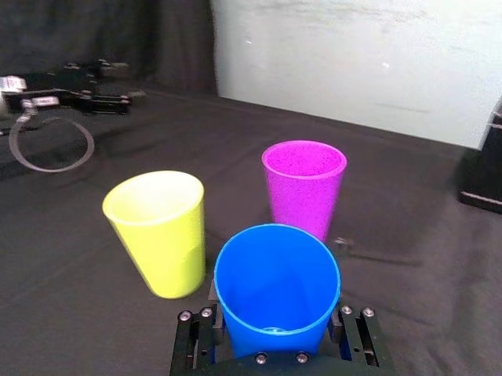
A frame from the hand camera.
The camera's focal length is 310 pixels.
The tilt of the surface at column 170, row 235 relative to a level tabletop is 83°.
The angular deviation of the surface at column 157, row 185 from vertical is 23°.
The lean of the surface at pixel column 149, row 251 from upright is 9°.
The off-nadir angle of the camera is 57°.
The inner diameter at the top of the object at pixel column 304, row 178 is 63 millimeters.
